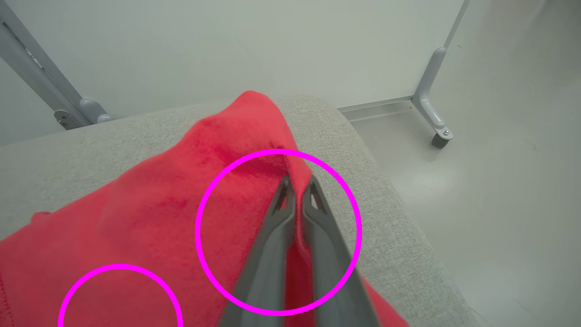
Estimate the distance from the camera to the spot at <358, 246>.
179 millimeters.
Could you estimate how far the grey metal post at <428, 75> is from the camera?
711 millimeters.
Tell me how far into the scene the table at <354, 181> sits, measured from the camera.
224 millimeters.
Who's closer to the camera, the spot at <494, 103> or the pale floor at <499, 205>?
The pale floor at <499, 205>.
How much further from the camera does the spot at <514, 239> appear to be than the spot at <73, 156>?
312 millimeters.
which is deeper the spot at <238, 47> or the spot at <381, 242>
The spot at <238, 47>.
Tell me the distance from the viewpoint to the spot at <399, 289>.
160 millimeters.
